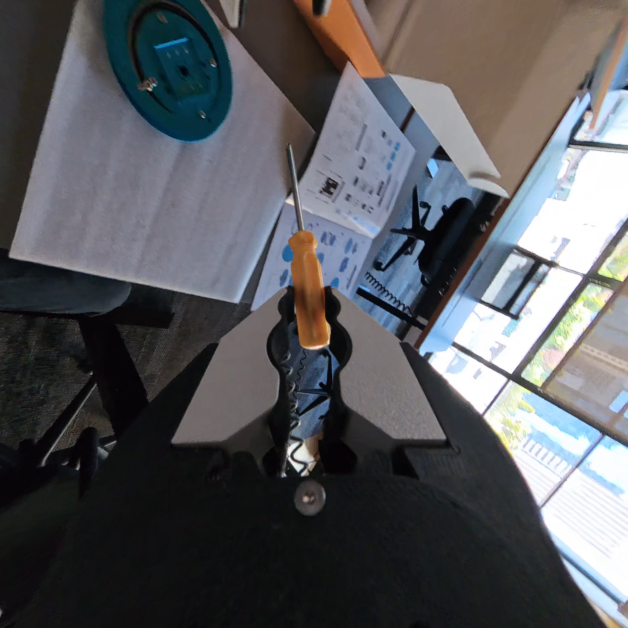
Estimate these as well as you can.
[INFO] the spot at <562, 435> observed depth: 2569 millimeters
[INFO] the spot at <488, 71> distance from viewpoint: 444 millimeters
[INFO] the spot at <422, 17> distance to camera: 350 millimeters
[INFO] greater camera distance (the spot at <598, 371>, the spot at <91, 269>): the spot at <598, 371>
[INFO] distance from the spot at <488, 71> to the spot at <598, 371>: 3270 millimeters
